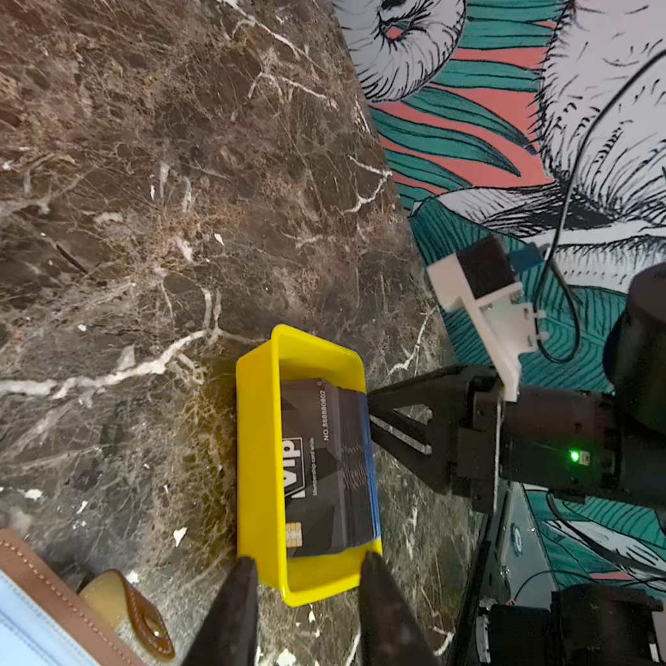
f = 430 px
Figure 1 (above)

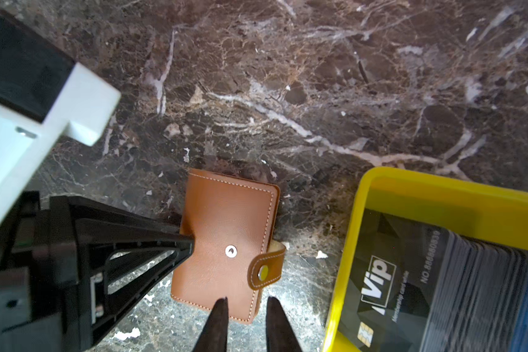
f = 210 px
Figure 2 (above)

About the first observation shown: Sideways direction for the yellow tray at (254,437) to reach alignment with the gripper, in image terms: right.
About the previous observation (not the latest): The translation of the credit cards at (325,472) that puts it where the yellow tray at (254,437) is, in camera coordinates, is 3.9 cm left, 2.1 cm up and 0.9 cm back.
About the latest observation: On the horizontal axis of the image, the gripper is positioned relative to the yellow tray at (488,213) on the left.
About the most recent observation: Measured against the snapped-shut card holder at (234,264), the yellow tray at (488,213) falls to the right in the image.
